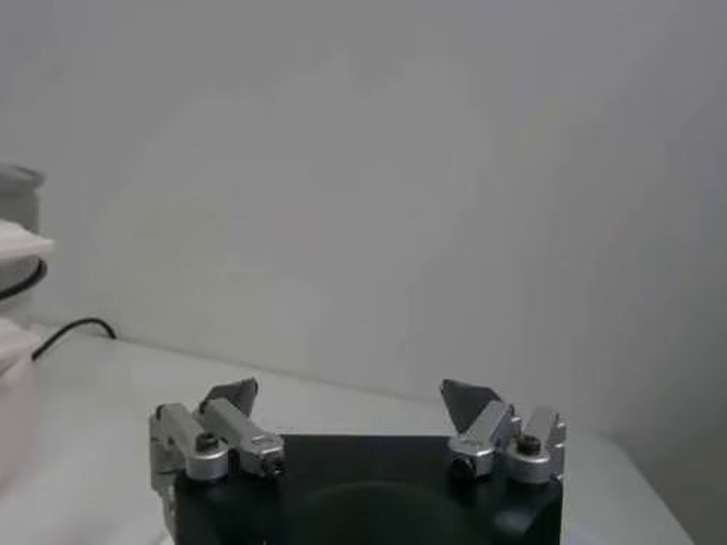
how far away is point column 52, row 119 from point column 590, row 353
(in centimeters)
69.4 centimeters
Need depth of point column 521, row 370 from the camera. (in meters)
0.562 meters
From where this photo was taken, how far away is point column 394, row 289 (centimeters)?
56.0 centimeters
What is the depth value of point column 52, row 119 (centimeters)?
57.3 centimeters
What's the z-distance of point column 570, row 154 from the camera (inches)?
20.3 inches
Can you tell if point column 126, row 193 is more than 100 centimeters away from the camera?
no
